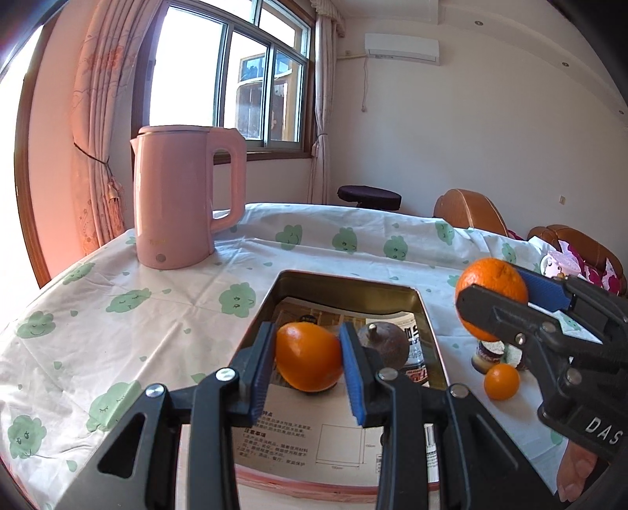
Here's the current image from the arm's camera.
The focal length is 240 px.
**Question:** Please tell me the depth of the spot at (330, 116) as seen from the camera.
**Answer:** 2.102 m

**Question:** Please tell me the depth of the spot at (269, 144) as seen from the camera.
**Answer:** 1.721 m

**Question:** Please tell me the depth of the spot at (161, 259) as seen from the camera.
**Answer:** 0.313 m

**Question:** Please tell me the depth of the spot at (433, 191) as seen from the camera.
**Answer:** 2.158 m

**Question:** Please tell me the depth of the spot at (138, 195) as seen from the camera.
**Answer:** 0.278 m

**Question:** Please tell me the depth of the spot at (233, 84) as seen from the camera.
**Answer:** 1.190 m

